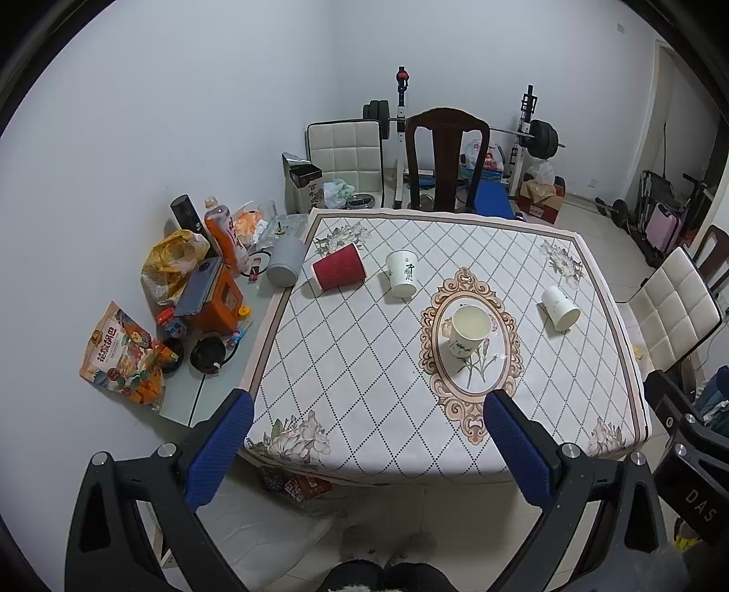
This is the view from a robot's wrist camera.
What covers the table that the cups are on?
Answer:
A white patterned tablecloth
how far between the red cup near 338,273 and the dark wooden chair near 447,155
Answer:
About 98.0 centimetres.
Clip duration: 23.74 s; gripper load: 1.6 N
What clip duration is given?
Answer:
23.74 s
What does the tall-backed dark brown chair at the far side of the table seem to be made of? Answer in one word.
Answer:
Wood
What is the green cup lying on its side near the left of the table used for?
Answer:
That cup is red, not green.
